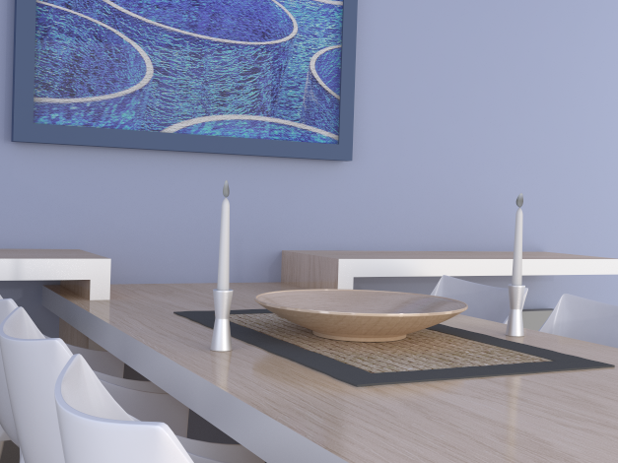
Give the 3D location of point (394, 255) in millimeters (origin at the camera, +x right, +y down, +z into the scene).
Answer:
(318, 89, 3235)

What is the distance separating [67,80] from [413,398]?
1.94 metres

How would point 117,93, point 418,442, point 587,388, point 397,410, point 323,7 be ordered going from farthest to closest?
point 323,7 → point 117,93 → point 587,388 → point 397,410 → point 418,442

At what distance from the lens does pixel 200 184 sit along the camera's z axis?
3.19 meters

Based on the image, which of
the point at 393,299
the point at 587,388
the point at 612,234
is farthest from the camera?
the point at 612,234

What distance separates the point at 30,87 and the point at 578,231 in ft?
8.14

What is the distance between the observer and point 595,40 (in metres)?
4.00

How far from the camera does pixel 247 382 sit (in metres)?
1.48

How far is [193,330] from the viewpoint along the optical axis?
6.70 feet

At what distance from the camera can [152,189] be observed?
311 cm

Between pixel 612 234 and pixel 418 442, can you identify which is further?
pixel 612 234

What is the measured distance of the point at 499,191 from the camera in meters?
3.79

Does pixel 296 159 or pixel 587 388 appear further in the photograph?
pixel 296 159

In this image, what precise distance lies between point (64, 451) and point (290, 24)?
94.8 inches

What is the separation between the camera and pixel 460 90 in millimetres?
3678

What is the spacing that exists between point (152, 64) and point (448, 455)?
7.34 feet

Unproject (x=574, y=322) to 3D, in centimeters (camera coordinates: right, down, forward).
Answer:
(74, 25, 244)

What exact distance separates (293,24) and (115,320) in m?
1.53

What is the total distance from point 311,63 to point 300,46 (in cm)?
8

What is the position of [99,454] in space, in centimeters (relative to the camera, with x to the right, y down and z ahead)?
(-23, 25, 98)

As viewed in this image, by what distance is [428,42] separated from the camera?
360cm

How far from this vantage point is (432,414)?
1294mm

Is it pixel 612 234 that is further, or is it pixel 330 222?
pixel 612 234
